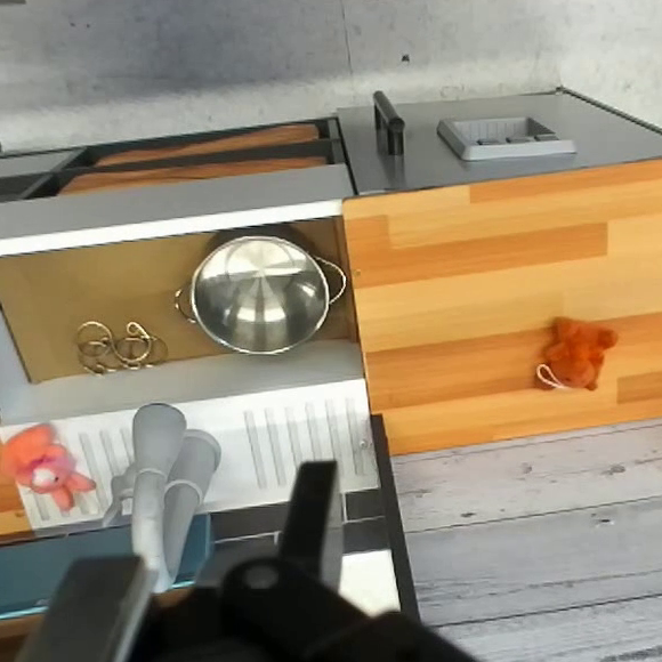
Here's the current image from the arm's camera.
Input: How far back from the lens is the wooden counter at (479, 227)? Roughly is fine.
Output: 69 centimetres
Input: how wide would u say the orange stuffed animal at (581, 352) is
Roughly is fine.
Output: 5 centimetres
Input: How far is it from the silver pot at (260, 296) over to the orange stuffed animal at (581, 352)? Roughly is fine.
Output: 29 centimetres
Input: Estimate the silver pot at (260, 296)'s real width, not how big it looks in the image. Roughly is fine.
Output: 13 centimetres
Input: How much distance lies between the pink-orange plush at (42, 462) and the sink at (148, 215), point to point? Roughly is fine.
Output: 23 centimetres
